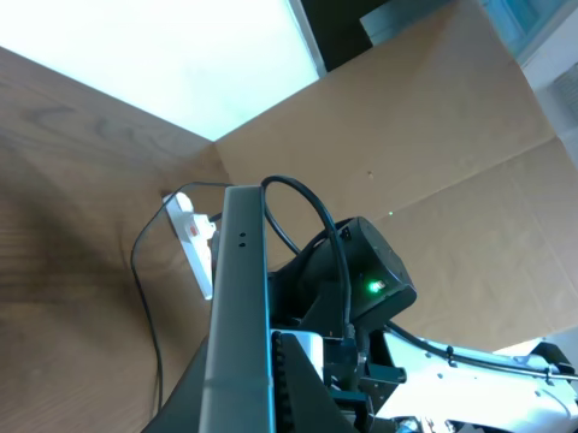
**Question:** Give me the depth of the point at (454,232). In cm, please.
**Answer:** 98.1 cm.

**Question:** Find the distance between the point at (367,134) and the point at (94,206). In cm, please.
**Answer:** 71.6 cm.

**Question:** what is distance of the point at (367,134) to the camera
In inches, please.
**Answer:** 40.4 in.

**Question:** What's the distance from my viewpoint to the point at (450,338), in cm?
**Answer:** 97.9 cm.

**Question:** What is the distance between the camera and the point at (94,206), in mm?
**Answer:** 525 mm.

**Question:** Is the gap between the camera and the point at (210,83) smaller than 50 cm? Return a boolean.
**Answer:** False

